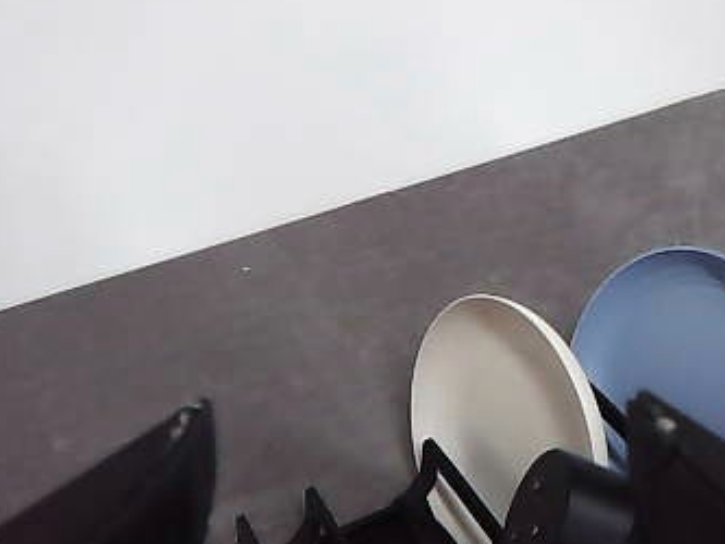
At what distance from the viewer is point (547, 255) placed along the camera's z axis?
0.98 meters

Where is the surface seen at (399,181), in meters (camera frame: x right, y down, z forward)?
(0.041, -0.101, 1.097)

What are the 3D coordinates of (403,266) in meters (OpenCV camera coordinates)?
(0.041, -0.005, 0.986)

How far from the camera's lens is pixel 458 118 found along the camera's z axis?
3.553 feet

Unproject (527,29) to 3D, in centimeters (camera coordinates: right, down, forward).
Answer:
(18.0, -26.5, 105.7)

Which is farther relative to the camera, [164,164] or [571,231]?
[571,231]

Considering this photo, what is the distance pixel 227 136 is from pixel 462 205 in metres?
0.27

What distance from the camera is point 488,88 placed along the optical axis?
3.536 feet

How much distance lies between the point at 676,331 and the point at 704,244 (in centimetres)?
28.9

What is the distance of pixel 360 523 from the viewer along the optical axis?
2.362 ft

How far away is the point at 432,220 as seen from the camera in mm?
1046

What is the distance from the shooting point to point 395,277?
974 millimetres

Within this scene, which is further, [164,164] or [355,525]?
[164,164]

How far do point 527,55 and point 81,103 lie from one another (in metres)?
0.48

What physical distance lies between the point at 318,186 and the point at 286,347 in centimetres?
22.1

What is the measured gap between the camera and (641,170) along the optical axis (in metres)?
1.10

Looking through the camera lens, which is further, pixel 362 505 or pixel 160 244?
pixel 160 244

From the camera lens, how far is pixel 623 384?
2.475ft

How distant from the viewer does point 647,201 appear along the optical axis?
1.05 meters

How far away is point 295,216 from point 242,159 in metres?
0.10

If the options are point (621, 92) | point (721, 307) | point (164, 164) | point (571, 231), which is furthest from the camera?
point (621, 92)

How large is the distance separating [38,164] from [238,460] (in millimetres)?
327

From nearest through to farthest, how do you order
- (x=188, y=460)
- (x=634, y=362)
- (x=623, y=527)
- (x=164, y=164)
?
(x=188, y=460) → (x=623, y=527) → (x=634, y=362) → (x=164, y=164)
